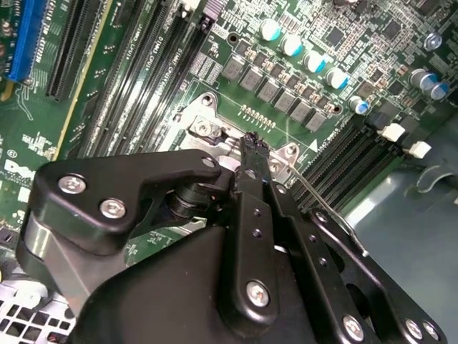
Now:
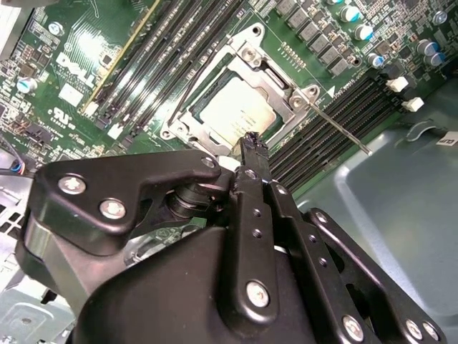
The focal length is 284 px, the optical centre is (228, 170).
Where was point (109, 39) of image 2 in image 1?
[51, 139]
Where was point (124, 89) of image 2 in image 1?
hidden
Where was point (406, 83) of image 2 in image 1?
[402, 130]
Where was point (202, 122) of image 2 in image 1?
hidden
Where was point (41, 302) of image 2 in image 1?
out of view
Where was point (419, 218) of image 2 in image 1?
[445, 310]
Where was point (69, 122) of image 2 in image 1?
hidden
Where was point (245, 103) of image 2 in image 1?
hidden
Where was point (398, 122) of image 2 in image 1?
[405, 164]
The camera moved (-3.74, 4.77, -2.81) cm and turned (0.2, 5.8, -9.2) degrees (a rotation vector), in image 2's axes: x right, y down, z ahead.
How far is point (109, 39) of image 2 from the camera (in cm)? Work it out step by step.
In image 1: (51, 139)
Lens distortion: small
Without the rotation = (51, 139) rotated by (-0.2, -5.8, 9.2) degrees = (16, 106)
Parallax in x = 16 - 109 = -93 px
Pixels from centre = 16 - 228 = -212 px
Depth = (focal length · move right - pixels from centre · move ahead) / parallax = (284 · (-3.74) - (-212) · (-2.81)) / (-93) = (-1062.16 - 595.72) / (-93) = -1657.88 / (-93) = 17.8 cm
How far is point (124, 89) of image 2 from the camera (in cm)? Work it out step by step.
In image 1: hidden, so can't triangulate
Estimated depth ≈ 18.9 cm
